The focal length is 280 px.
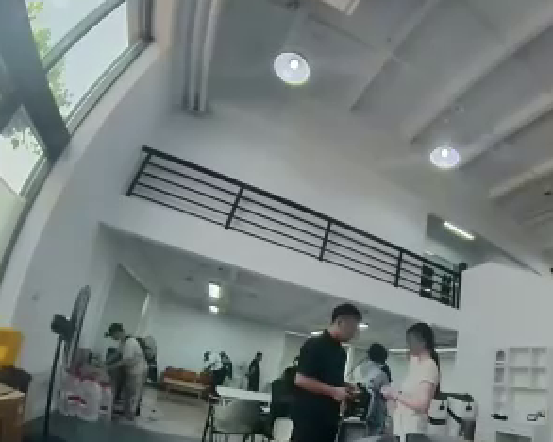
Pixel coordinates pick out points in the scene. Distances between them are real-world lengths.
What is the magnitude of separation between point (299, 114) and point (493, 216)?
492.8 cm

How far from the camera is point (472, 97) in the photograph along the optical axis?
421.5 centimetres

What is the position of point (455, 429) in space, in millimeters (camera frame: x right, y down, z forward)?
(2319, 2942, 2752)

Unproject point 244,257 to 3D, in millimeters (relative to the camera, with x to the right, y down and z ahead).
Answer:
(-441, 486, 4056)

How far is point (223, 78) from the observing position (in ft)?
17.895

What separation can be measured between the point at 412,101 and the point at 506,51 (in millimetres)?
1881

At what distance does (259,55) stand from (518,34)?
413.3cm

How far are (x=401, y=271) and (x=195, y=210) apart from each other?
3455 mm

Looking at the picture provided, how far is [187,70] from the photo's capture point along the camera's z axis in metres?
4.473

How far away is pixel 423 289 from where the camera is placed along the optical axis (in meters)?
4.705

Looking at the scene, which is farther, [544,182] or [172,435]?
[544,182]

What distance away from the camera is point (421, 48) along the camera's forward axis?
13.183 ft

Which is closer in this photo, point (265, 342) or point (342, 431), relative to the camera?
point (342, 431)

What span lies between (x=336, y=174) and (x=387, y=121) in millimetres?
1641

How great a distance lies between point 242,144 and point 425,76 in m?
3.229

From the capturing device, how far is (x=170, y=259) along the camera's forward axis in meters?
4.815

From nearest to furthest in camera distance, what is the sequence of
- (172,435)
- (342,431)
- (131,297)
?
(342,431) → (172,435) → (131,297)

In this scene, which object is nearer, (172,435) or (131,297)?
(172,435)

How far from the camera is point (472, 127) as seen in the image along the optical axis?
464.7cm

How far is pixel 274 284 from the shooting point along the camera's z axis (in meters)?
4.341

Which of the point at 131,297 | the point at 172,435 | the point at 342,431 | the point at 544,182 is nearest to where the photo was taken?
the point at 342,431

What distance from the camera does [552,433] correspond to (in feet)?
5.519

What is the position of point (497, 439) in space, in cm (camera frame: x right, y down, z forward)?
(253.5, 269.7, 210.8)
